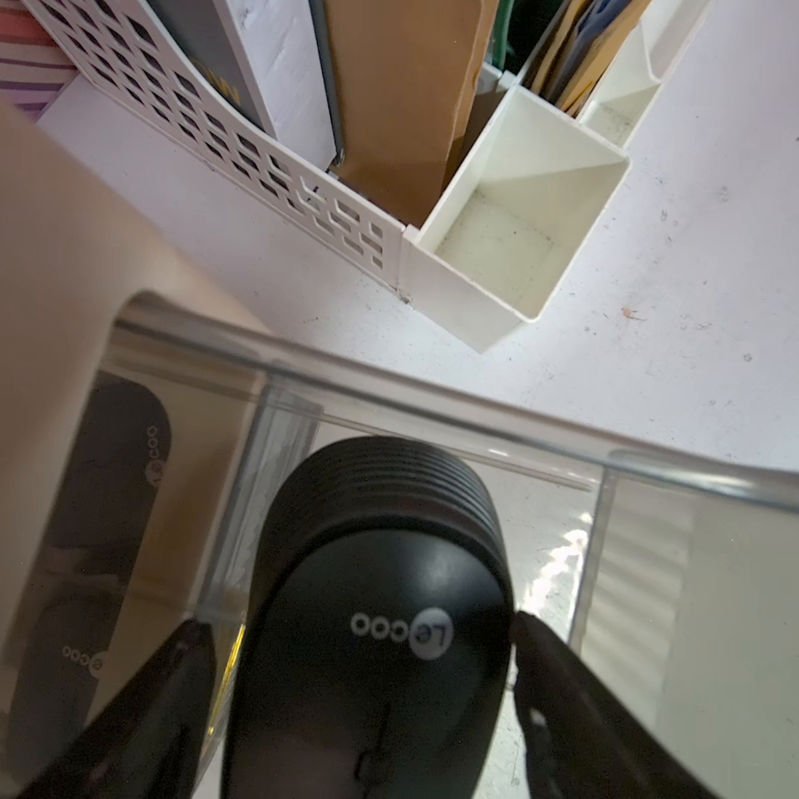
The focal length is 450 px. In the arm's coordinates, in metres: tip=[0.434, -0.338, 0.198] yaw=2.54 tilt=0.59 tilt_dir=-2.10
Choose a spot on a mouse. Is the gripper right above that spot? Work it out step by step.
Mouse: pixel (381, 525)
Going straight down, the gripper lands at: (357, 645)
Offset right in the image ~ 0.005 m
Offset up in the image ~ 0.025 m
Image right, in the arm's axes = (cos(yaw), sin(yaw)) = (cos(2.54), sin(2.54)) = (-0.824, 0.566)
Image up, in the arm's axes = (-sin(yaw), cos(yaw)) = (-0.566, -0.824)
Move = offset right * image right + offset up * image up = 0.005 * (-0.824, 0.566) + 0.025 * (-0.566, -0.824) = (-0.018, -0.018) m
Goal = tip + move = (0.434, -0.338) + (-0.018, -0.018) = (0.416, -0.356) m
Length of the move = sqrt((-0.018)**2 + (-0.018)**2) = 0.025 m
Lined up (within 0.02 m)? 0.025 >= 0.02, so no
